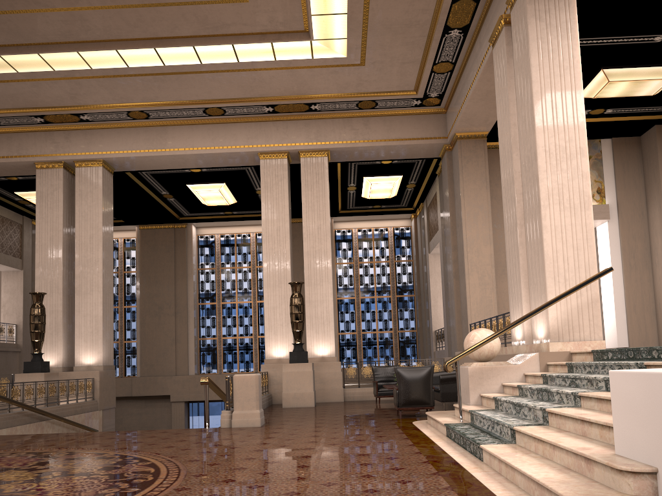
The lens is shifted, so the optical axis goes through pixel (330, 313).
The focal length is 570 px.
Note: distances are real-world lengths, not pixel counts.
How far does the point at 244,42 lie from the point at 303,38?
1.18m

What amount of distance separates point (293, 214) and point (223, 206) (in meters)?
2.53

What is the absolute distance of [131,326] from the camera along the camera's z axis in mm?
21673

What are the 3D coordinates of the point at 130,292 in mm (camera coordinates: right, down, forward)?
(-7677, -782, 21783)

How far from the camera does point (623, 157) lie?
14353 millimetres

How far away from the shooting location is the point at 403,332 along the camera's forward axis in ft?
70.3

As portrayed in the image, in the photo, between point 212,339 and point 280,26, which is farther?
point 212,339

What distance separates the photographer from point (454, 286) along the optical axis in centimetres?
1415

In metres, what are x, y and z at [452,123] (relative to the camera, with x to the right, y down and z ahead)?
(2.92, -4.57, 13.70)

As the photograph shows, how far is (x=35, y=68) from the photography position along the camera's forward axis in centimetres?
1192

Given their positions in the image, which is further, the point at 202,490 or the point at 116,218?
the point at 116,218

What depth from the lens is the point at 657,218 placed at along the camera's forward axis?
1375cm

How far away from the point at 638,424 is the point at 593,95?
10.9 m

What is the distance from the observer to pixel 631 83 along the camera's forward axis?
1145 centimetres

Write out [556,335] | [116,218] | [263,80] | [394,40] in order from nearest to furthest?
[556,335]
[394,40]
[263,80]
[116,218]

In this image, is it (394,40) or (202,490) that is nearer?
(202,490)

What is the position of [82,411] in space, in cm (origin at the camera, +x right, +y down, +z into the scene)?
(-566, 224, 1296)

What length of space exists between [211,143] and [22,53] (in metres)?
4.47

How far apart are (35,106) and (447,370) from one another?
12.2 metres

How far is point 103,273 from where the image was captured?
1442 centimetres

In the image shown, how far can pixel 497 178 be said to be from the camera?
1438 centimetres

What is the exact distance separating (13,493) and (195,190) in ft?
45.8

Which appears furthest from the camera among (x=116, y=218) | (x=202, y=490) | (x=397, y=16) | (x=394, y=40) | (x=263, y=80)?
(x=116, y=218)
